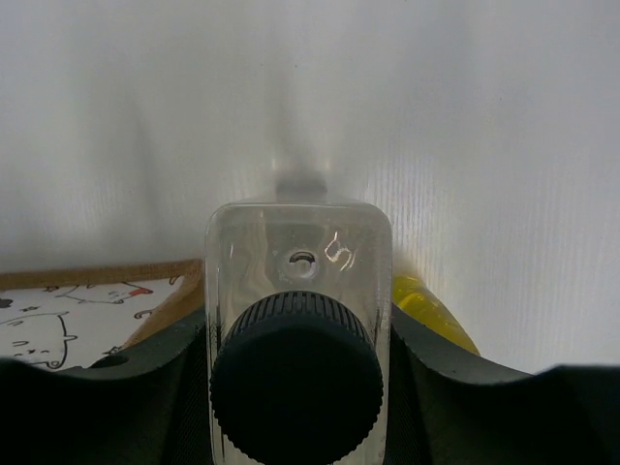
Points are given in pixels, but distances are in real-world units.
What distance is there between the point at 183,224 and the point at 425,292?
174 mm

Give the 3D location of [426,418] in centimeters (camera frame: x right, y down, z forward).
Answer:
(2.1, 3.2, 6.7)

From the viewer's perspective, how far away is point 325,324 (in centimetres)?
8.7

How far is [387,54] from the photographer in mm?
244

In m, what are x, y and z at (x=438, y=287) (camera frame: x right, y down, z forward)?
(0.095, 0.038, 0.280)

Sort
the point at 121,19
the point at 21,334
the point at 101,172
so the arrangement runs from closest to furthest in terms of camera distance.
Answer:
the point at 21,334 → the point at 121,19 → the point at 101,172

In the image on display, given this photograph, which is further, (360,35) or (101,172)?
(101,172)

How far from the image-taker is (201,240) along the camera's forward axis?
0.896 feet

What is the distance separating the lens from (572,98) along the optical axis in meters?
0.249

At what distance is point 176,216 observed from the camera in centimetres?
26.9

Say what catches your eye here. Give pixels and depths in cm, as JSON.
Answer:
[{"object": "dark cap", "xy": [296, 379], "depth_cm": 8.8}, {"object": "yellow bottle", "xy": [431, 309], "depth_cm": 22.7}]

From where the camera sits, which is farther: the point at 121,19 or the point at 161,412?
the point at 121,19

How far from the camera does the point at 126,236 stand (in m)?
0.272

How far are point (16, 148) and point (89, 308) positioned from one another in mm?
128

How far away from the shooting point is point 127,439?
5.8cm

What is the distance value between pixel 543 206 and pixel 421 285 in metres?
0.102

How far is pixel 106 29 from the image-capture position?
9.49 inches

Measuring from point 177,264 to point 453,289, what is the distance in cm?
20.3
